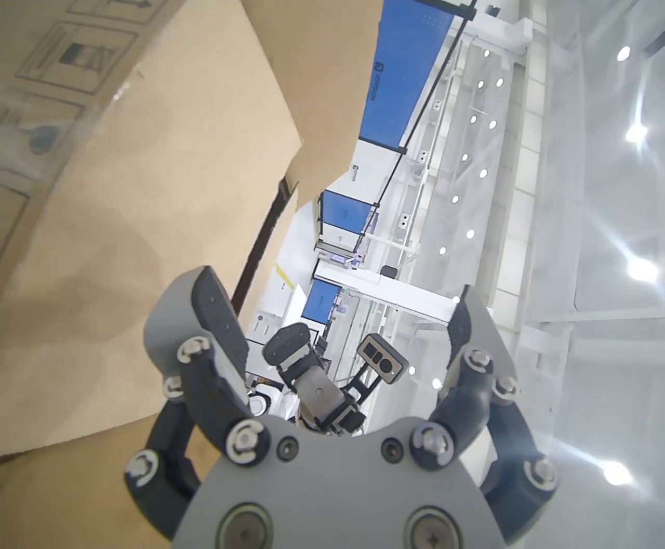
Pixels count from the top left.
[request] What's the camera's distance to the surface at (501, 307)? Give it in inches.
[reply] About 182.3 inches.
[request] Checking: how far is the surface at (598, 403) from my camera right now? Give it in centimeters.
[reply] About 299.7 centimeters.
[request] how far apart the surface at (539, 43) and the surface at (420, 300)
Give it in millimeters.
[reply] About 6444 millimeters.
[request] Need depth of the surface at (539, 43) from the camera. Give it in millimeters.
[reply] About 4961 millimeters.
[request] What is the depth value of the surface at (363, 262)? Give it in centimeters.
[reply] About 677.0 centimeters.
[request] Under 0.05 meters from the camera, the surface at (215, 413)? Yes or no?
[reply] No.
